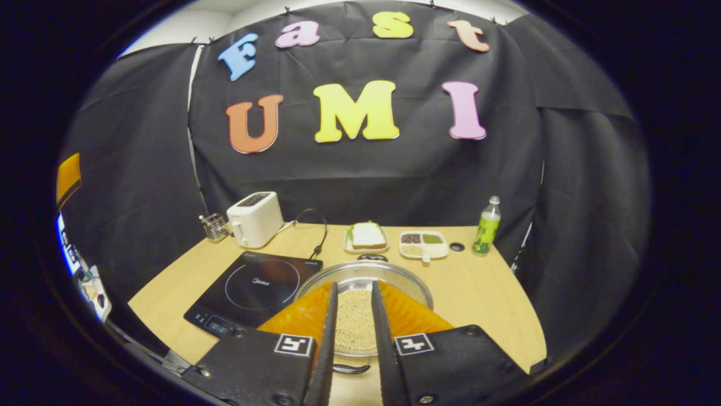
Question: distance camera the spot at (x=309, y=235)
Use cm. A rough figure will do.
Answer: I'd estimate 74cm.

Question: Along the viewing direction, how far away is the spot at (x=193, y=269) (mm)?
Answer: The depth is 459mm.

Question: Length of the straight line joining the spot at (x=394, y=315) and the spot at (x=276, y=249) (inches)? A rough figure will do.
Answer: Around 26in, point to point.

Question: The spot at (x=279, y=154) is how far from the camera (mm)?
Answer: I'd estimate 860mm.

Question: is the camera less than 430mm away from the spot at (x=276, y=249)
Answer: No

